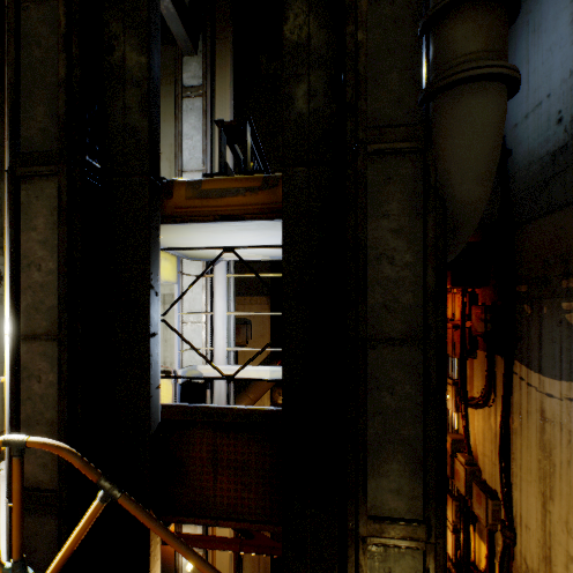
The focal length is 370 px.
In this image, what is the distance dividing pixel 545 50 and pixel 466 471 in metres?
6.78

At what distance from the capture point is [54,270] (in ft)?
10.4

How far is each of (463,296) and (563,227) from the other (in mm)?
2601

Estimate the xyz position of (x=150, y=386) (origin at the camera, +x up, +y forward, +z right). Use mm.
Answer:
(-955, 3369, -1299)

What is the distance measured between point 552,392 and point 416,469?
10.6 feet

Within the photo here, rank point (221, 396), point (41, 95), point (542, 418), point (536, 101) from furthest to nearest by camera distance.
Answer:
point (221, 396) → point (536, 101) → point (542, 418) → point (41, 95)

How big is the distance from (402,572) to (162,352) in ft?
27.1

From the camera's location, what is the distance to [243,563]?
9247 mm

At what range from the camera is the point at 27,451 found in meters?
3.08

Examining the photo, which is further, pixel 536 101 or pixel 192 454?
pixel 536 101

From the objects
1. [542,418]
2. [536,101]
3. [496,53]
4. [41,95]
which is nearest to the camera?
[496,53]

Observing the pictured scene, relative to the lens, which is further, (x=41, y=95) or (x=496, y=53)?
(x=41, y=95)

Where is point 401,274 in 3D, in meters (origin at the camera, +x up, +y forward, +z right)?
(0.08, 2.92, 0.87)

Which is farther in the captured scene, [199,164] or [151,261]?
[199,164]

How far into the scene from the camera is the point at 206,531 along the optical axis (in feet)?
22.3

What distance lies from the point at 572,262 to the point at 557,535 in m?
3.42

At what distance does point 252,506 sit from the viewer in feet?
11.6

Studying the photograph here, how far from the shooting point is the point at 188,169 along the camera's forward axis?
7372mm

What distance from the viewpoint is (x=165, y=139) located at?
10.2m

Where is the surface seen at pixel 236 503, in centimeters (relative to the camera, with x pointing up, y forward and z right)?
(-218, 354, -51)

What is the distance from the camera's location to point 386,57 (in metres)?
3.05

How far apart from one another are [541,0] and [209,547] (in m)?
8.13

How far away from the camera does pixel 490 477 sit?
6559 mm
